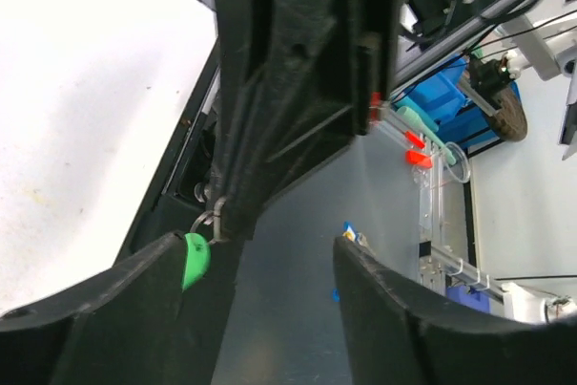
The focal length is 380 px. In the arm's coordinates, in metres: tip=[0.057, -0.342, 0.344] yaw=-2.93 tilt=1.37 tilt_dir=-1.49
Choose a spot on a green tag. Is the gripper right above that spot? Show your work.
Green tag: at (198, 249)
Where the gripper would land: (96, 324)
Gap right in the image ≈ -0.013 m, ignoring height (the point only appears right of the landing spot because of the viewpoint)
Gap up in the image ≈ 0.002 m
Image right, in the arm's axes = (cos(yaw), sin(yaw)) = (cos(-2.93), sin(-2.93)) = (-0.978, -0.210)
Image up, in the arm's axes = (-sin(yaw), cos(yaw)) = (0.210, -0.978)
Move = gap right × image right + gap up × image up = -0.013 × (-0.978, -0.210) + 0.002 × (0.210, -0.978) = (0.013, 0.001) m
Target = tip + move = (0.057, -0.342) + (0.013, 0.001) = (0.070, -0.341) m
Distance to move = √(0.013² + 0.001²) = 0.013 m
Lined up (within 0.02 m)? 0.013 < 0.02, so yes
